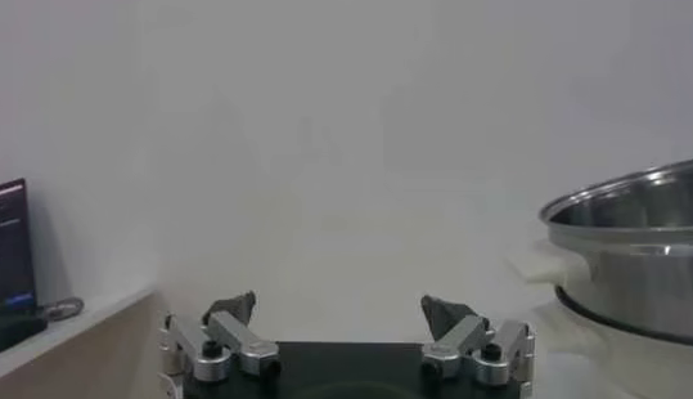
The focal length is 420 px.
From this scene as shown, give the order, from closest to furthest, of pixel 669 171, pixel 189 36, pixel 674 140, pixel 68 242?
pixel 669 171 → pixel 674 140 → pixel 189 36 → pixel 68 242

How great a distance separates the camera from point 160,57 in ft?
2.363

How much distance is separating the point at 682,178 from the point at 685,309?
0.786 ft

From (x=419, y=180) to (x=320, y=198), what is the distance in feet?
0.545

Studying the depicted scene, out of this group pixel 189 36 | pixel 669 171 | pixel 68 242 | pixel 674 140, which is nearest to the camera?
pixel 669 171

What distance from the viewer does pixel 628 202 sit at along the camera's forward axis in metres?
0.450

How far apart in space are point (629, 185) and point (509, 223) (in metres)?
0.242

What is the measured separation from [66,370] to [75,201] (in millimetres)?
341

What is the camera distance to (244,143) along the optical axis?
0.719m

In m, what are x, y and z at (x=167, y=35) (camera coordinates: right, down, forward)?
(-0.311, -0.285, 0.715)

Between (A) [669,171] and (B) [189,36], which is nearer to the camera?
(A) [669,171]

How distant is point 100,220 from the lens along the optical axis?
763 mm

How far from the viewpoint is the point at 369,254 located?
718 millimetres

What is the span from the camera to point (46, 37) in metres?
0.739

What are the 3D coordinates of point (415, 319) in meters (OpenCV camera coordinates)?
(0.117, 0.203, 0.723)

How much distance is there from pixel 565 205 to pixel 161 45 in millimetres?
670

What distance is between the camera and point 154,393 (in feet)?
2.616

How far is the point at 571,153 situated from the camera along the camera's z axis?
664mm

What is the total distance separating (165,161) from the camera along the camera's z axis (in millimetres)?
738

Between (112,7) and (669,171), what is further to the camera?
(112,7)

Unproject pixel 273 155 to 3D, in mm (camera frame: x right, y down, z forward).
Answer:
(-125, -75, 716)

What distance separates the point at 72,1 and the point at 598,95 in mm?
896

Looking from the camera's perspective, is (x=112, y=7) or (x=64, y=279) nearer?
(x=112, y=7)
